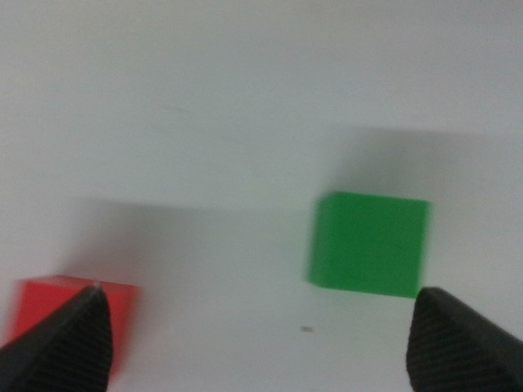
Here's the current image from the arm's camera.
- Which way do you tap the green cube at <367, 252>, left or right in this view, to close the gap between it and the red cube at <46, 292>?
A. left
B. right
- A
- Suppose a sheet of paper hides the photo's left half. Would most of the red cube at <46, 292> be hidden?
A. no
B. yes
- B
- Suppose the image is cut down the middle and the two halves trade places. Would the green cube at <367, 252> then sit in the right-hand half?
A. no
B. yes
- A
